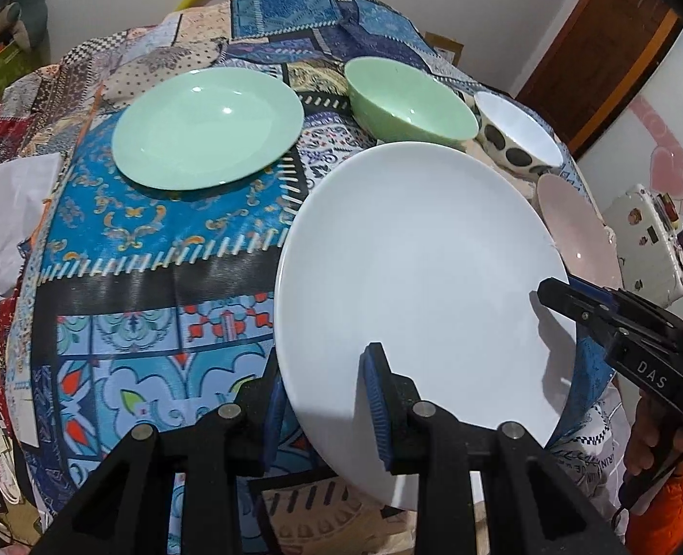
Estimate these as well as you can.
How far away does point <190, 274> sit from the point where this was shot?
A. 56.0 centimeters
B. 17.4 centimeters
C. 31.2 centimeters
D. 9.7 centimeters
B
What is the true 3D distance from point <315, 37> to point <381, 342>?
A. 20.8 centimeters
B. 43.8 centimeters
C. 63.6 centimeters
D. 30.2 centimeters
C
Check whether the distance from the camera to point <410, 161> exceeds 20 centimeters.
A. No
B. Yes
A
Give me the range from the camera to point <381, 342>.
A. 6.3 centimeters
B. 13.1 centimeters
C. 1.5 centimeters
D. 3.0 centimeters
B
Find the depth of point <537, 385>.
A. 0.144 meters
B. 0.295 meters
A
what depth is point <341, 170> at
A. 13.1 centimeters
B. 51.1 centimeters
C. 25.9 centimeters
A
